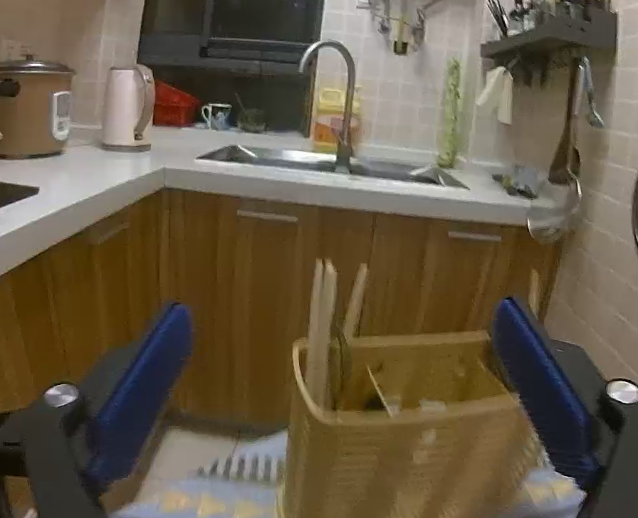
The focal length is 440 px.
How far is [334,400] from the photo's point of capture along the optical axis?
0.28 meters

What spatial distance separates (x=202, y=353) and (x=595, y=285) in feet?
3.35

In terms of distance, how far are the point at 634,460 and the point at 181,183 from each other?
103.5cm

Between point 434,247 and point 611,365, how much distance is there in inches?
20.21

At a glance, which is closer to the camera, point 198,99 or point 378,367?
point 378,367

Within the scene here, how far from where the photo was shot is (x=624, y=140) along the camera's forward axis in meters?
0.77

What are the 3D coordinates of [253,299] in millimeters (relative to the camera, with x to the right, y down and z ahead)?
(-166, 104, 1100)

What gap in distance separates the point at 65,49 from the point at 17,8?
0.28 metres

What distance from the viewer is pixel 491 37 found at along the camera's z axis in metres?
1.17

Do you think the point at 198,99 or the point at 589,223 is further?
the point at 198,99

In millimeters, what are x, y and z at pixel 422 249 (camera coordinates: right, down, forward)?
(250, -20, 1042)

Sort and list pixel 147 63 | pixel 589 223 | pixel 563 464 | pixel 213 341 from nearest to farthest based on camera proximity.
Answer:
pixel 563 464, pixel 589 223, pixel 213 341, pixel 147 63

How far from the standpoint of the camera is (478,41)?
132.2 cm

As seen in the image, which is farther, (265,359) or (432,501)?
(265,359)

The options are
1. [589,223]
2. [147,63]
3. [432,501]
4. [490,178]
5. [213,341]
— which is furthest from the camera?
[147,63]

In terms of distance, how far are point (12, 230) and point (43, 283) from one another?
0.13 meters

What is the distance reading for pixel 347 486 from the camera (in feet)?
0.77

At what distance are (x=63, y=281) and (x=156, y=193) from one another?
1.325 ft

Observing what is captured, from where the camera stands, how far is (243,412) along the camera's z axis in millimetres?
1238

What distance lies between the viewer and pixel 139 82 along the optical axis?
1.07 m

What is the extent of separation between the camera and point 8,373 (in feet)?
1.62

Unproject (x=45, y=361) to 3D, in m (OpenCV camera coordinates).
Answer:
(-0.436, 0.181, 0.593)

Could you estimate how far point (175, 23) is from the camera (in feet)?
4.78
